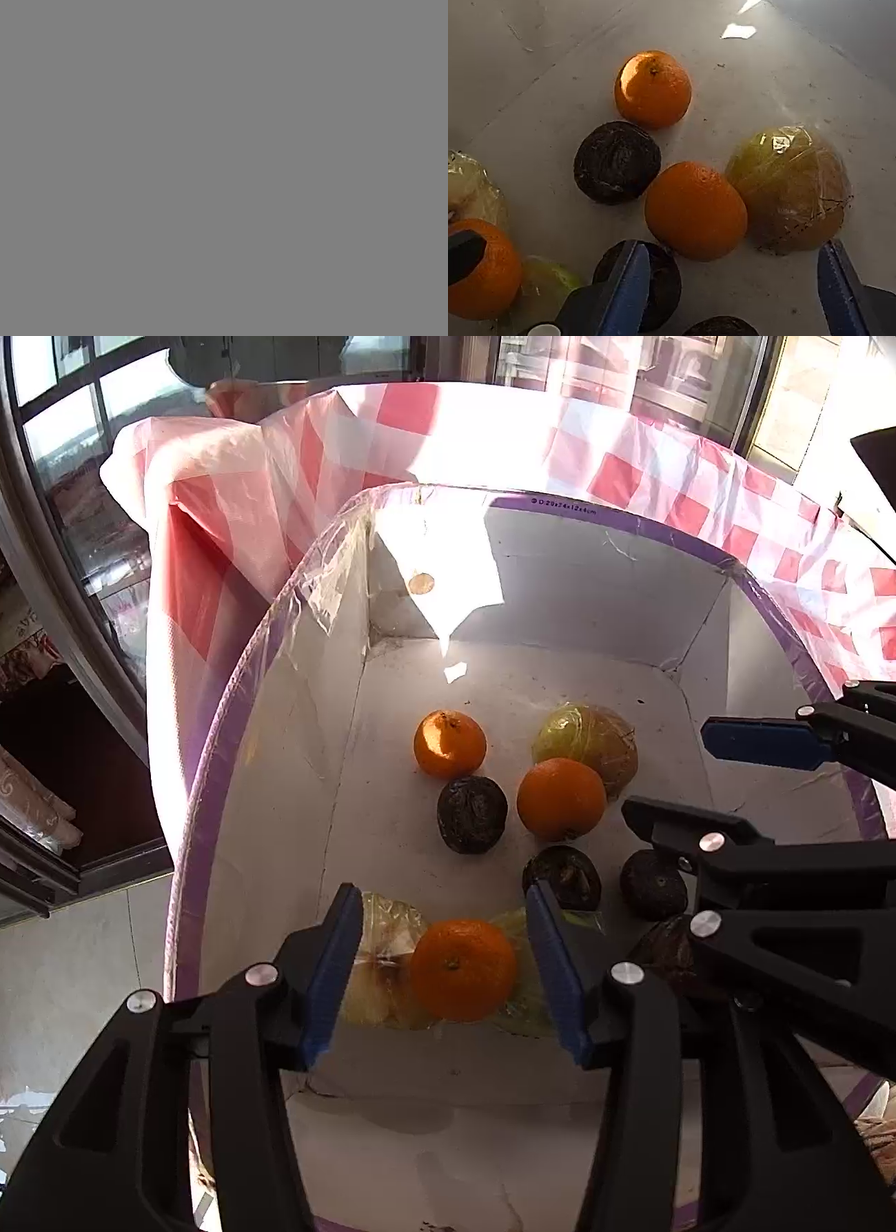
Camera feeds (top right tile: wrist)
From the camera, how far is the smaller orange located at column 653, row 89?
=> 20.9cm
Give me the width of the smaller orange located at column 653, row 89, please.
=> 3.9cm
Need depth of the wrapped yellow-green fruit located at column 791, row 188 from the camera.
=> 19.6cm
